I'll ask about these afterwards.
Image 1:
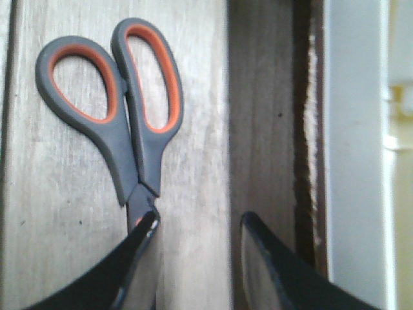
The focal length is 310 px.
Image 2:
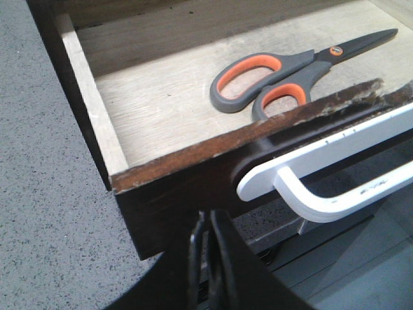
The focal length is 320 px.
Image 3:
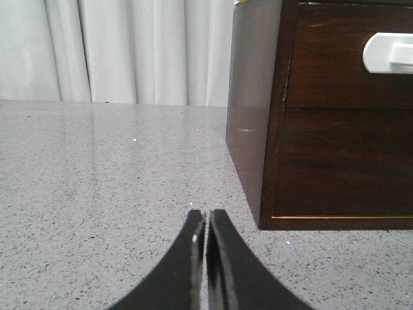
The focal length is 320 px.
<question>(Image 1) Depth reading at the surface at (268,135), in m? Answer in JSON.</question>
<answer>{"estimate_m": 0.261}</answer>
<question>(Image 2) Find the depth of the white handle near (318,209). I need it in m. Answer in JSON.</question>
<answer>{"estimate_m": 0.147}</answer>
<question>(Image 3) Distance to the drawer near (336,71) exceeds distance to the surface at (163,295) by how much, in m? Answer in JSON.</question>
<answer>{"estimate_m": 0.187}</answer>
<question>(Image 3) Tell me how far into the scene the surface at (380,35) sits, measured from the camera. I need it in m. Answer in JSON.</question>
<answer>{"estimate_m": 0.241}</answer>
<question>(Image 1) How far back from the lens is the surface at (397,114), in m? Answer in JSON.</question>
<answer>{"estimate_m": 0.130}</answer>
